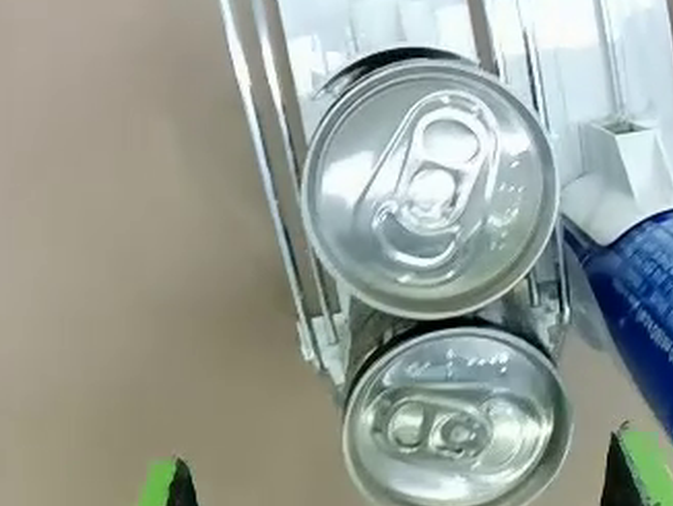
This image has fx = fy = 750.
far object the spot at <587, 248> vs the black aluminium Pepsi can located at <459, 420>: spot at <587, 248>
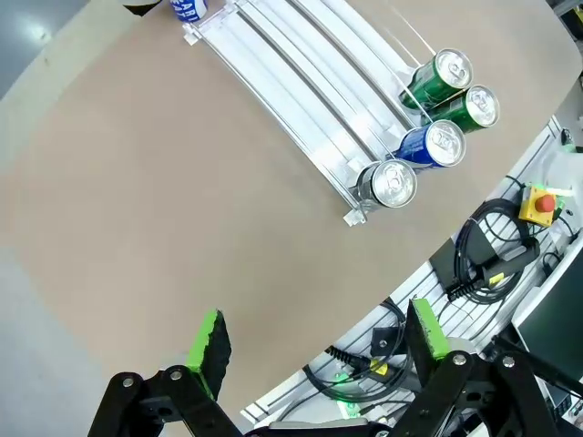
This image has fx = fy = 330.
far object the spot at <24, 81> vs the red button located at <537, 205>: spot at <24, 81>
